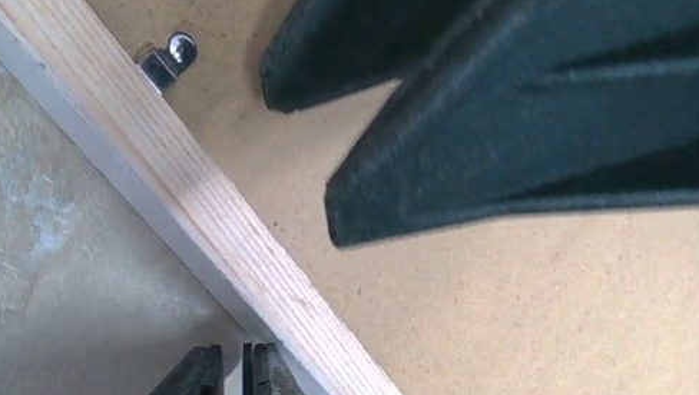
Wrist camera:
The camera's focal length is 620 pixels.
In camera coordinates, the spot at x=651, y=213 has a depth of 25.3 cm.
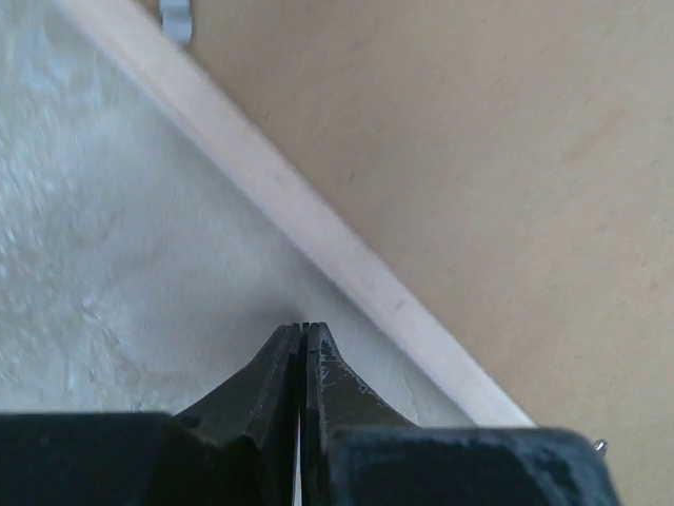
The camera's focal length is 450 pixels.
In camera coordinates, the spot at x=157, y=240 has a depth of 13.9 cm.
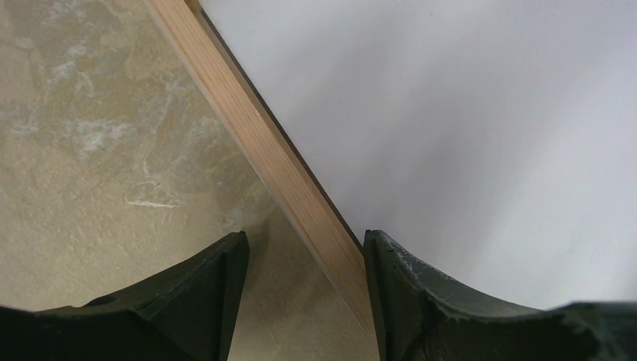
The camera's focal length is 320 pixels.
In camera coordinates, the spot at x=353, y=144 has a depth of 16.0 cm.
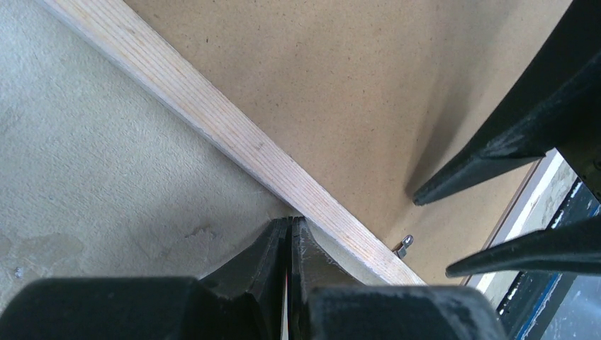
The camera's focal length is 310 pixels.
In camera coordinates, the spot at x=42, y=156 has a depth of 10.1 cm.
